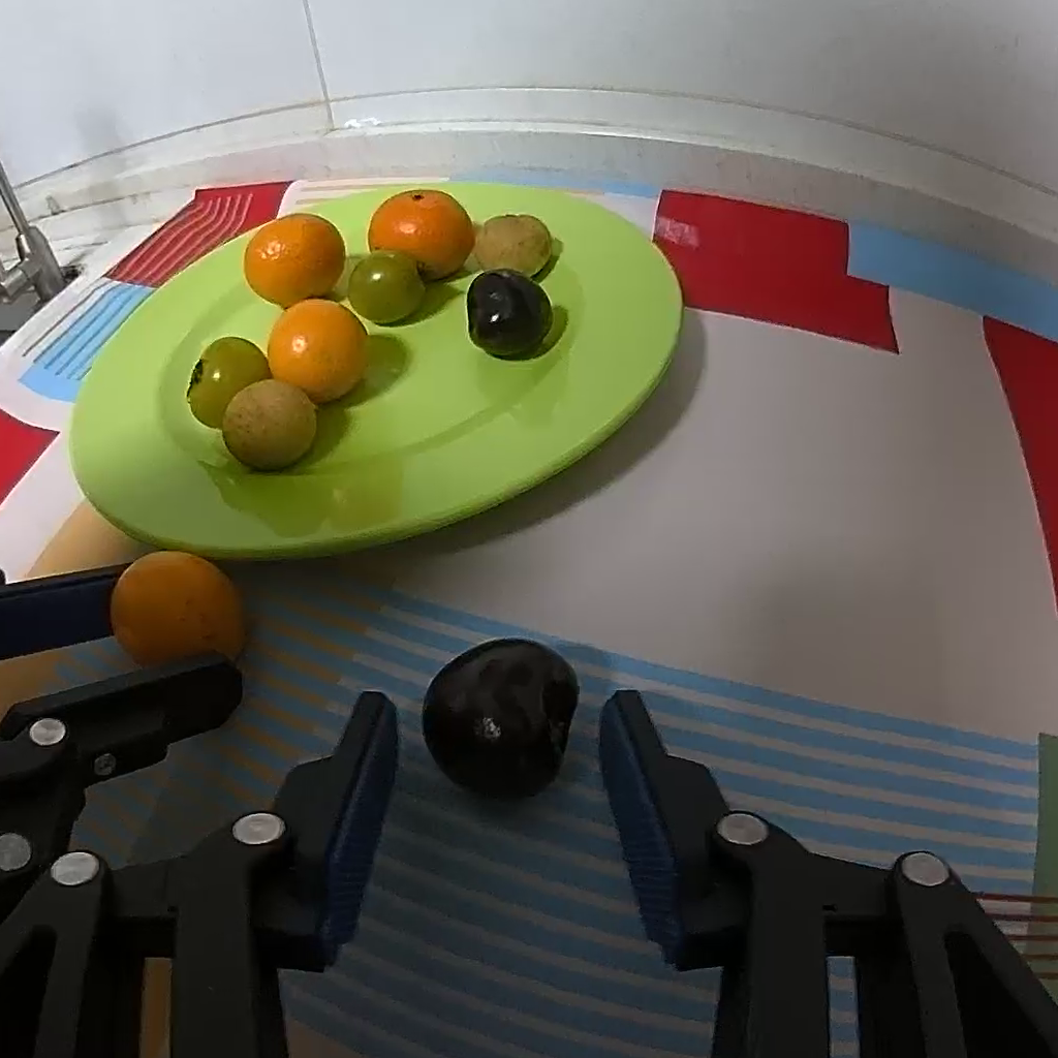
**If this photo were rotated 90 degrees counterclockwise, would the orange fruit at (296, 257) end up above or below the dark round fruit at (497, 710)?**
Below.

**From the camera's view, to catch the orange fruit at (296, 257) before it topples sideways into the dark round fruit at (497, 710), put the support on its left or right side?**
Right.

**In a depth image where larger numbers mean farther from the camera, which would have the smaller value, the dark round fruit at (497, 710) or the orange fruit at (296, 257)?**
The dark round fruit.

